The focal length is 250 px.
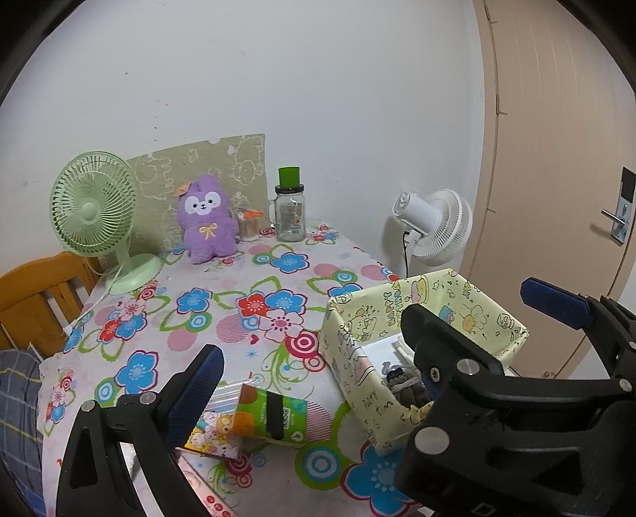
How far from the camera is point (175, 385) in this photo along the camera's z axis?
75 millimetres

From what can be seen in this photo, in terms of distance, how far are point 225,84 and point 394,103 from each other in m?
0.55

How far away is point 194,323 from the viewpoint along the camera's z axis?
361 mm

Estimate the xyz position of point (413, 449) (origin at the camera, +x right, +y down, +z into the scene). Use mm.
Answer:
(19, 36, 39)

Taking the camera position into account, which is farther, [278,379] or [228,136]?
[228,136]

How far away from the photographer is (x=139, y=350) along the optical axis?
0.30 m

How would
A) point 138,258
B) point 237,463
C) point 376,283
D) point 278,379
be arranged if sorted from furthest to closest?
point 138,258 → point 376,283 → point 278,379 → point 237,463

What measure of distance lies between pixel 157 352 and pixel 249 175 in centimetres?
51.3

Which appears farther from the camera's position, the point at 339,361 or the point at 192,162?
the point at 192,162

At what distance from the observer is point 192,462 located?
17.6 centimetres

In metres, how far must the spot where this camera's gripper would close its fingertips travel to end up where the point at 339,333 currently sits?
0.10

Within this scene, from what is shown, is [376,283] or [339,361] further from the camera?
[376,283]

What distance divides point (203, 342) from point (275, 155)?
53.1 cm

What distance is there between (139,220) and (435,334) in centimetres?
72.2

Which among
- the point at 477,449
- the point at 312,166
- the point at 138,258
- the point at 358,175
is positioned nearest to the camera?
the point at 477,449

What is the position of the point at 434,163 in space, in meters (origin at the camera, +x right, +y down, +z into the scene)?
(0.474, -0.477, 0.859)

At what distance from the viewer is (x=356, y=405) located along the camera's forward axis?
21.4cm

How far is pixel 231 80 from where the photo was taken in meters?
0.45

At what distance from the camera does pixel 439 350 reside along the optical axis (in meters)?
0.07

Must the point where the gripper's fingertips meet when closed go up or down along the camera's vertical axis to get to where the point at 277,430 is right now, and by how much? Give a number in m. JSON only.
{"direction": "down", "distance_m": 0.107}

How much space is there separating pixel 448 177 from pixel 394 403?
1.08 metres

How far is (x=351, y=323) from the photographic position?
0.919 ft

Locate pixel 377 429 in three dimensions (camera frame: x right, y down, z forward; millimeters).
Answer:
(48, 128, 175)

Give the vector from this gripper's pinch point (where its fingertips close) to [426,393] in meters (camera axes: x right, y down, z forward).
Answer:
(0.105, 0.081, 0.078)

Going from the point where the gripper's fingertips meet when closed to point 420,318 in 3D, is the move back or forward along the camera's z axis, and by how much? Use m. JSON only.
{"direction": "back", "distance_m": 0.040}

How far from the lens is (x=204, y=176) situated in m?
0.56

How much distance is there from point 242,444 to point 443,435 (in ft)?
0.76
